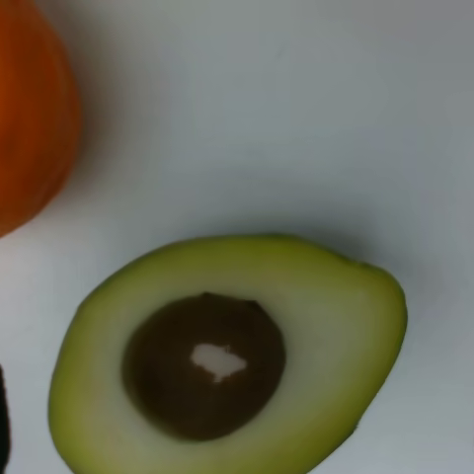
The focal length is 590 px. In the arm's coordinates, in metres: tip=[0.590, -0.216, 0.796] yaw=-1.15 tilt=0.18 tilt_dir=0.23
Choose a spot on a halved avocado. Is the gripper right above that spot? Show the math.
Halved avocado: pixel (229, 356)
Spot straight below the gripper: (243, 352)
Gap right in the picture ≈ -0.003 m
Gap up in the picture ≈ -0.002 m
Picture right, in the arm's axes = (cos(yaw), sin(yaw)) = (cos(-1.15), sin(-1.15)) = (0.408, -0.913)
Picture up, in the arm's axes = (-sin(yaw), cos(yaw)) = (0.913, 0.408)
Move = gap right × picture right + gap up × picture up = -0.003 × (0.408, -0.913) + (-0.002) × (0.913, 0.408) = (-0.003, 0.002) m
Goal = tip + move = (0.590, -0.216) + (-0.003, 0.002) = (0.587, -0.214) m
Distance to move = √((-0.003)² + 0.002²) = 0.004 m
Lined up (within 0.02 m)? 0.004 < 0.02, so yes
